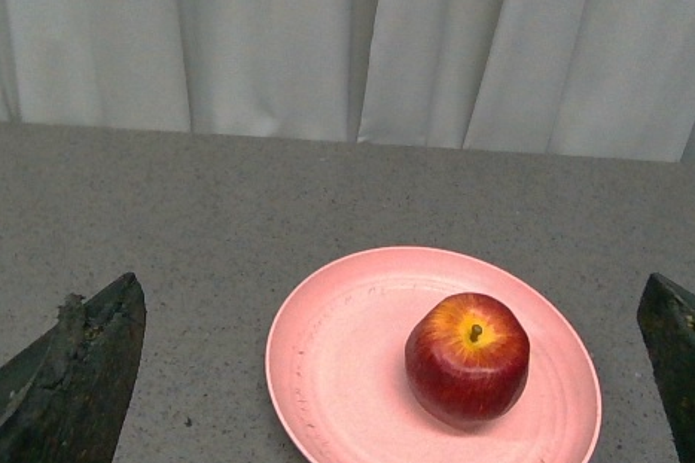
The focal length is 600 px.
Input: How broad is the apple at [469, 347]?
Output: approximately 3.2 inches
